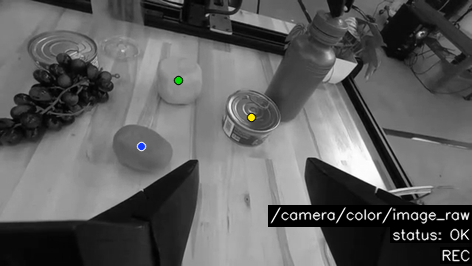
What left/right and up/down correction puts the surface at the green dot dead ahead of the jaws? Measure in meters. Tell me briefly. Move 0.092 m to the left and 0.002 m up.
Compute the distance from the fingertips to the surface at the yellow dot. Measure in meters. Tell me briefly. 0.252 m in a straight line.
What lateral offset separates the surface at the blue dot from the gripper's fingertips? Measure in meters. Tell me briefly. That's 0.118 m to the left.
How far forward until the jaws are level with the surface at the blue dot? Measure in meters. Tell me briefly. The surface at the blue dot: 0.157 m.
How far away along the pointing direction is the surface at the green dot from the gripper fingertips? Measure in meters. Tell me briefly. Close to 0.254 m.
